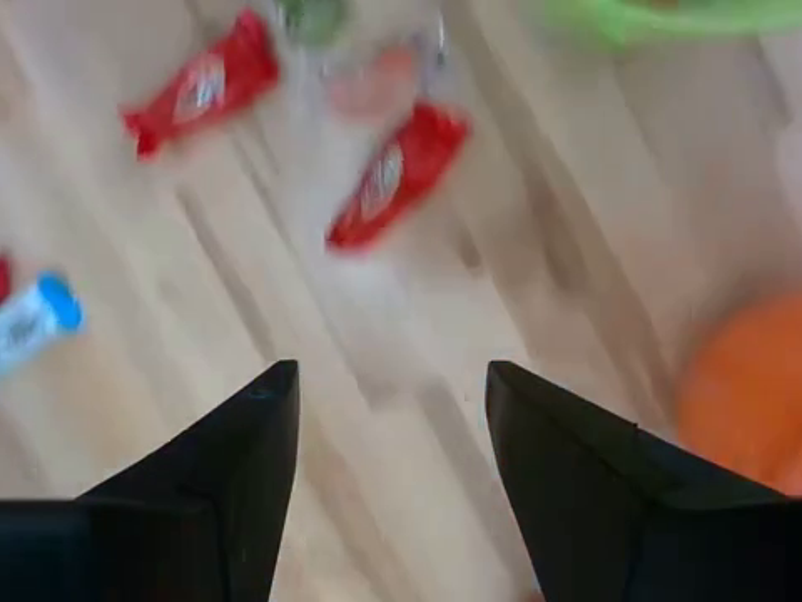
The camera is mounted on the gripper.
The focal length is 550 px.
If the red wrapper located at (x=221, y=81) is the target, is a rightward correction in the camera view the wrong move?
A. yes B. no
A.
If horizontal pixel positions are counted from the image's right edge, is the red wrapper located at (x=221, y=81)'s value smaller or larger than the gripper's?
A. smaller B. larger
B.
